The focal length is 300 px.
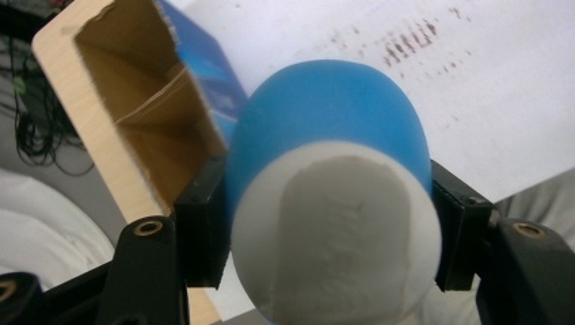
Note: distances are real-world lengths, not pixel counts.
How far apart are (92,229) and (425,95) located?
4.751 ft

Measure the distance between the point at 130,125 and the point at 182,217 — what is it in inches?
11.08

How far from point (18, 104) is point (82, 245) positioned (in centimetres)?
69.8

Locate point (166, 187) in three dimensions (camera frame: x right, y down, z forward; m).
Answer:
(-0.130, 0.026, 0.314)

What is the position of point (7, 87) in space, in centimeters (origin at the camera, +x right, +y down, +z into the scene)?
(-125.7, -33.9, 131.2)

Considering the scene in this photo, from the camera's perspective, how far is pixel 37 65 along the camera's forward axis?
1.21 metres

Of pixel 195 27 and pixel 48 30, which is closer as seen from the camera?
pixel 195 27

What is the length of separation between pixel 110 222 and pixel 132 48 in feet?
3.90

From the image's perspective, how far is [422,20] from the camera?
1.238 ft

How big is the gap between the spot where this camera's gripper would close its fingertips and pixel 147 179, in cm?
23.9

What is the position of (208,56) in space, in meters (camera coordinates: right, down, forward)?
(-0.094, -0.126, 0.347)

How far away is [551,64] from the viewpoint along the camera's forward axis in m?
0.35

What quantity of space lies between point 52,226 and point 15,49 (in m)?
0.76

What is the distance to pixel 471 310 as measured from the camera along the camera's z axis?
50.8 cm

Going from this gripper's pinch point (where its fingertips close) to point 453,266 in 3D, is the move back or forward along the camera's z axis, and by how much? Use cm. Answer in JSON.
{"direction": "back", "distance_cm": 3.8}

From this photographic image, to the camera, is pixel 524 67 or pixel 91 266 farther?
pixel 91 266

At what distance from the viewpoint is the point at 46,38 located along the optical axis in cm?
51.2

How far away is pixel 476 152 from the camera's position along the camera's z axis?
1.249ft

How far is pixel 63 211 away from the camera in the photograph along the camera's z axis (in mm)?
1304

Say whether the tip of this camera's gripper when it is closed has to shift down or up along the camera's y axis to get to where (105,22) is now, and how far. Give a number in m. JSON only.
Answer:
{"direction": "up", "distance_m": 0.157}

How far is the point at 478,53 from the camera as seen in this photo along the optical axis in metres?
0.37

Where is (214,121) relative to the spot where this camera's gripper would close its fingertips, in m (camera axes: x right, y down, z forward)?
(-0.077, -0.046, 0.159)

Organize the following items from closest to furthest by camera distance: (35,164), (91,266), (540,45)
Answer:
1. (540,45)
2. (91,266)
3. (35,164)

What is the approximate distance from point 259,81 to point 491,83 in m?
0.30

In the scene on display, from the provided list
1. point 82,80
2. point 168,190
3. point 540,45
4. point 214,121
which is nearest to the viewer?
point 214,121

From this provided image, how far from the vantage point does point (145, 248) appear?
2.55 inches
